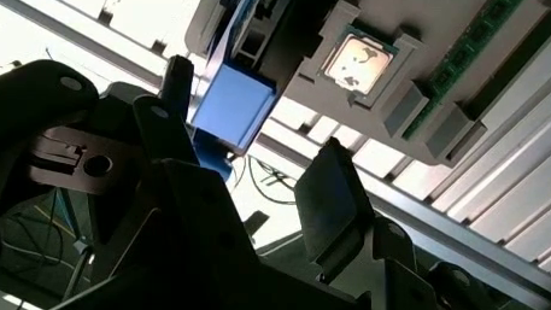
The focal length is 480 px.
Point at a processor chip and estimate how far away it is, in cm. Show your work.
Pixel: (362, 58)
Edges: (341, 87), (374, 41)
Size in pixels = √((374 − 341)² + (87 − 41)²) = 57 px
Physical size ≈ 3.4 cm
Depth = focal length × physical size / size in pixels = 480 × 3.4 / 57 = 28.6 cm
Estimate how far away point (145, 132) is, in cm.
10.6
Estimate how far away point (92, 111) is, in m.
0.106
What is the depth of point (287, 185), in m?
1.407
